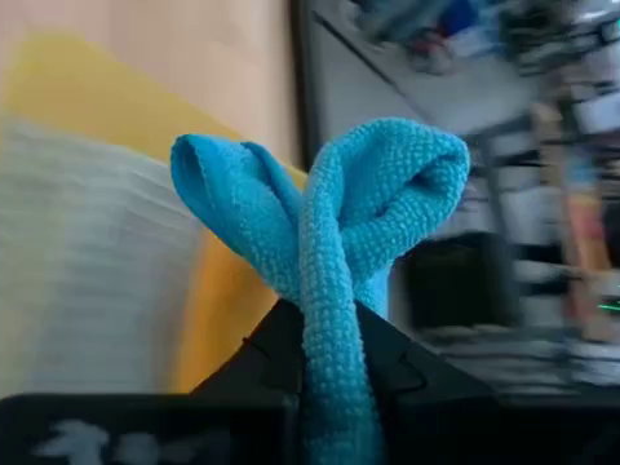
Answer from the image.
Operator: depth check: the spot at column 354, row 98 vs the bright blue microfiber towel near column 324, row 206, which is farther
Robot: The spot at column 354, row 98.
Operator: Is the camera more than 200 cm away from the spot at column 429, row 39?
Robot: Yes.
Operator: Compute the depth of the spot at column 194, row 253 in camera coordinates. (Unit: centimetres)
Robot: 22.6 cm.
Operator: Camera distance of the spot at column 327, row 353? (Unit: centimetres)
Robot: 7.4 cm.
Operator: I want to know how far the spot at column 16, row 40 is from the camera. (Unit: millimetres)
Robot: 173 mm.
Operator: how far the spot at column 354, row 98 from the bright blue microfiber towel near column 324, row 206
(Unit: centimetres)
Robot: 259.8 cm.
